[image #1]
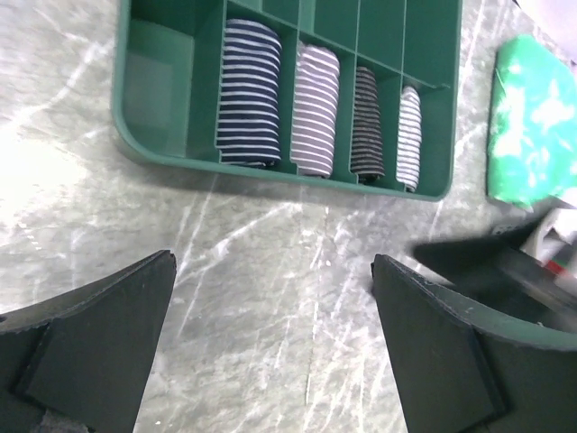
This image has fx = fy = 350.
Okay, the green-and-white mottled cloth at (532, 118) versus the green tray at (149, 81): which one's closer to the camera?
the green tray
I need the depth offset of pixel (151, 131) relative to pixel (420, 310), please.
17.5 cm
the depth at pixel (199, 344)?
29.9 cm
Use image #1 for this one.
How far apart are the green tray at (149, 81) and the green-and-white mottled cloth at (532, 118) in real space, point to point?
58.1 cm
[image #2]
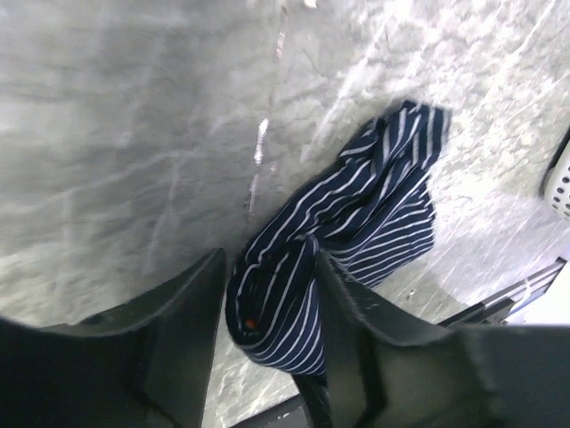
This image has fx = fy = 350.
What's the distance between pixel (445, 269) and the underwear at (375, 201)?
18.0 cm
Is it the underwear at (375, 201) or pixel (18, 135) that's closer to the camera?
pixel (18, 135)
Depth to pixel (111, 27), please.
9.1 cm
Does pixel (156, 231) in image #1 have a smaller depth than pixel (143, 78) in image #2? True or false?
false
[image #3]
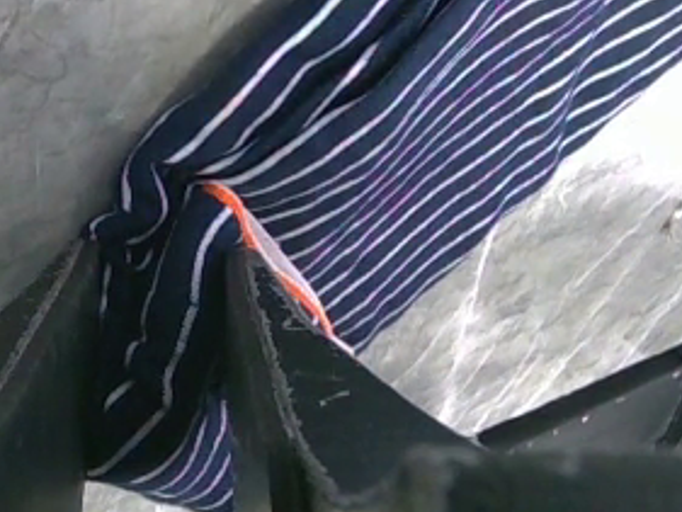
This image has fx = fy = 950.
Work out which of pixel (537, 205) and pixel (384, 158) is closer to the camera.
pixel (384, 158)
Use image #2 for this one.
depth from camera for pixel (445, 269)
30.8 cm
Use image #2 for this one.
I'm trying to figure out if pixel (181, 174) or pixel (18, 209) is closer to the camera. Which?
pixel (18, 209)
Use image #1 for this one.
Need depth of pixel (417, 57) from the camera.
36.0 cm
